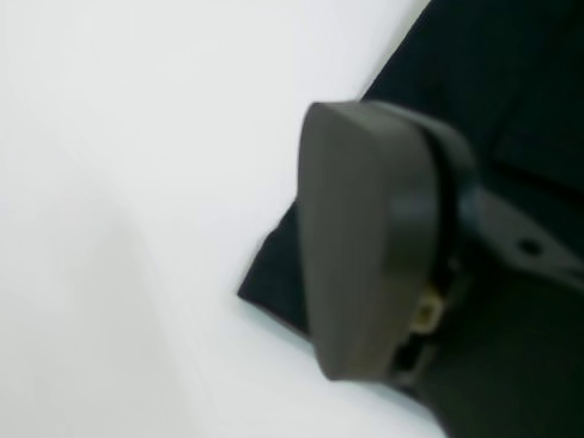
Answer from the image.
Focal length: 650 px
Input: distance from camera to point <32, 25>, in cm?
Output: Approx. 28 centimeters
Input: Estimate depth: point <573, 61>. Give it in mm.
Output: Approx. 255 millimeters
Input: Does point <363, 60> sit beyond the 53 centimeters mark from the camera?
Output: No
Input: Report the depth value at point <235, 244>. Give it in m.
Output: Approx. 0.23 meters
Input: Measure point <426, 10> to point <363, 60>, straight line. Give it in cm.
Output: Approx. 3 centimeters
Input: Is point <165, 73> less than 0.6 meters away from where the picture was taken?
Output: Yes
